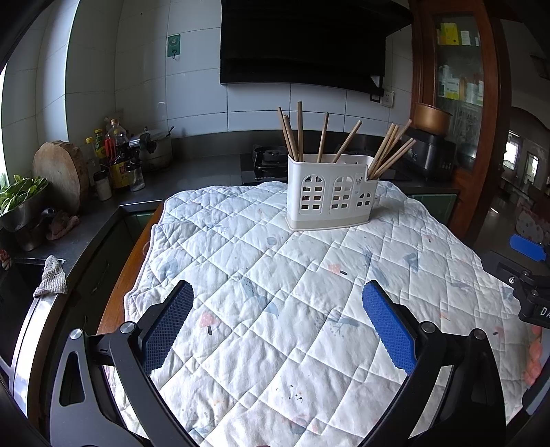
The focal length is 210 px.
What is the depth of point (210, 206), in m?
0.52
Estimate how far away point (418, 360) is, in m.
0.05
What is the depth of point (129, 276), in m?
0.31
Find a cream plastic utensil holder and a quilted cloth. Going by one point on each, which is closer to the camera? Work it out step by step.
Cream plastic utensil holder: at (327, 196), depth: about 40.3 cm
Quilted cloth: at (277, 356), depth: about 21.3 cm
Comparison: 21.3 < 40.3
Answer: quilted cloth
